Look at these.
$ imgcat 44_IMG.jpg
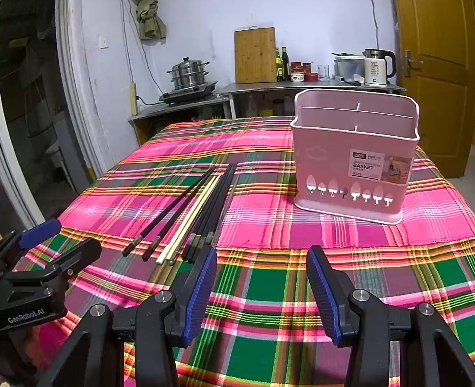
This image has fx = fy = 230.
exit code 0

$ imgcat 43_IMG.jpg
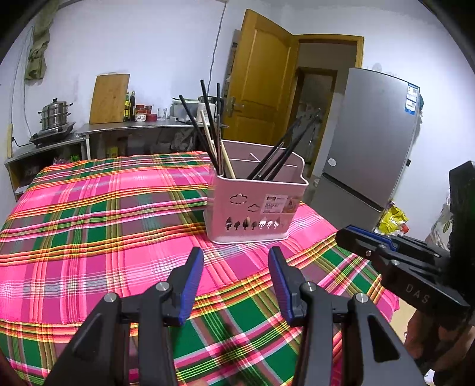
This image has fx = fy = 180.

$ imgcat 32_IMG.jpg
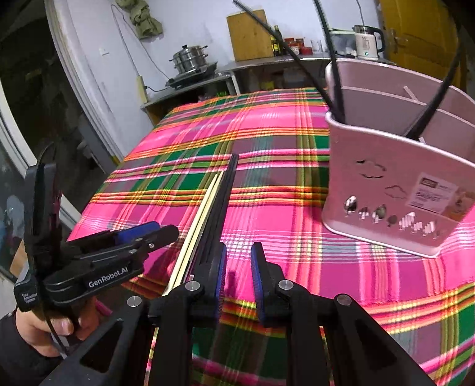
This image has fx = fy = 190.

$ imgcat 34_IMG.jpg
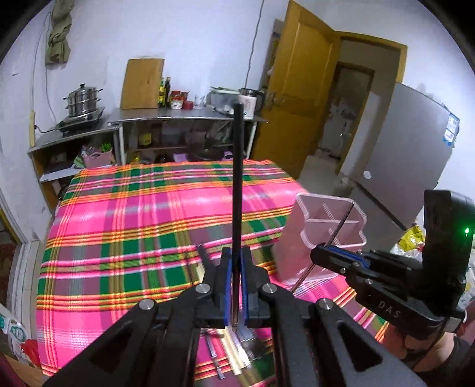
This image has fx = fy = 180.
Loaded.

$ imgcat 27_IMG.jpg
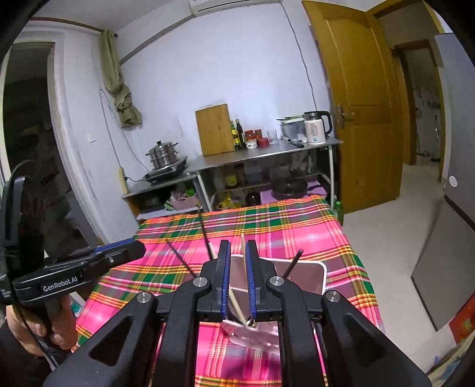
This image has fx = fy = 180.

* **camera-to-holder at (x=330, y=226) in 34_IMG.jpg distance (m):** 0.29
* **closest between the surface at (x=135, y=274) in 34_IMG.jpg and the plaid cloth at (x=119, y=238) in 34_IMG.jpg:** surface at (x=135, y=274) in 34_IMG.jpg
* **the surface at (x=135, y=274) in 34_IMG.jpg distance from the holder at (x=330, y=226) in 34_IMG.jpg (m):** 0.35
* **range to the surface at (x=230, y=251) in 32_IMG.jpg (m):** 0.18
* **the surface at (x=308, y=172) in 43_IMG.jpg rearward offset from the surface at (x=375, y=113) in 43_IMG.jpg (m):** 2.36
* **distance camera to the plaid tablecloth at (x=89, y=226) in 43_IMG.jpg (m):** 0.24
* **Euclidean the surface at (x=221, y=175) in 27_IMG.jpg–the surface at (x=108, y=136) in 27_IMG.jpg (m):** 1.10
